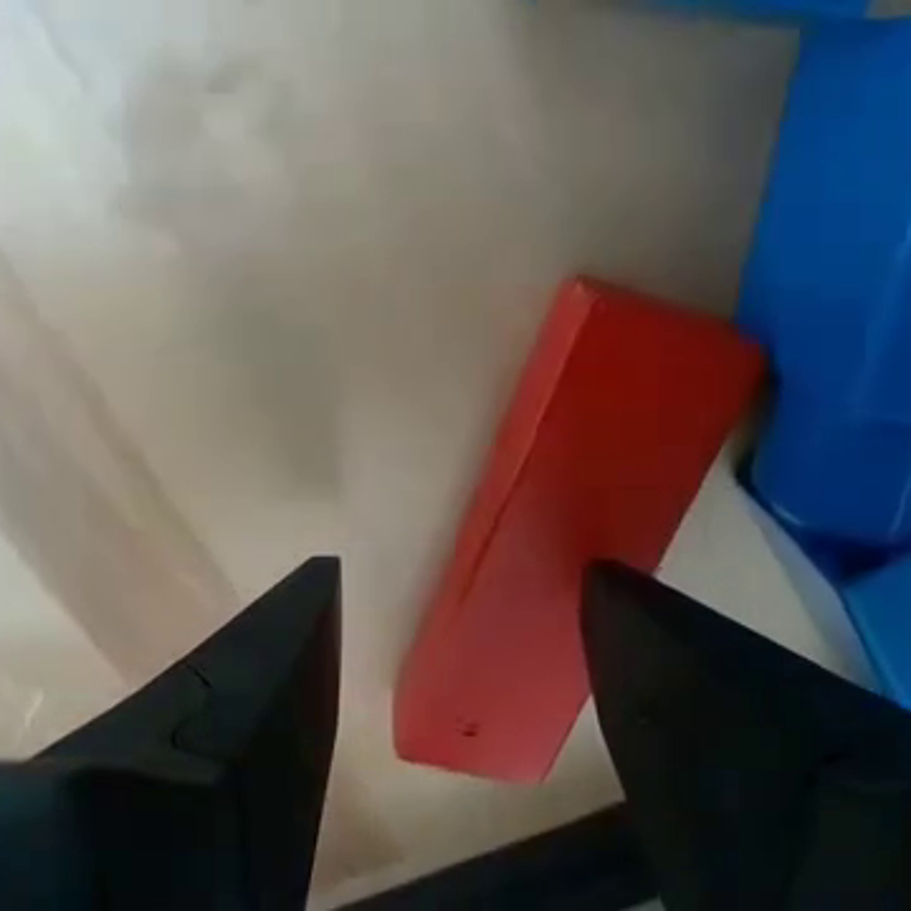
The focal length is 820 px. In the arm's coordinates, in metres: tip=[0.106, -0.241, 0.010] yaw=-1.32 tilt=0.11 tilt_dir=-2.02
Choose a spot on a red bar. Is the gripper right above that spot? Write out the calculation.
Red bar: pixel (573, 520)
Spot straight below the gripper: (444, 564)
Gap right in the picture ≈ 0.017 m
Gap up in the picture ≈ 0.009 m
Picture right, in the arm's axes = (cos(yaw), sin(yaw)) = (cos(-1.32), sin(-1.32)) = (0.248, -0.969)
Picture up, in the arm's axes = (-sin(yaw), cos(yaw)) = (0.969, 0.248)
Move = gap right * picture right + gap up * picture up = 0.017 * (0.248, -0.969) + 0.009 * (0.969, 0.248) = (0.013, -0.014) m
Goal = tip + move = (0.106, -0.241) + (0.013, -0.014) = (0.119, -0.255) m
Distance to move = sqrt(0.013^2 + (-0.014)^2) = 0.019 m
Lined up (within 0.02 m)? 0.019 < 0.02, so yes
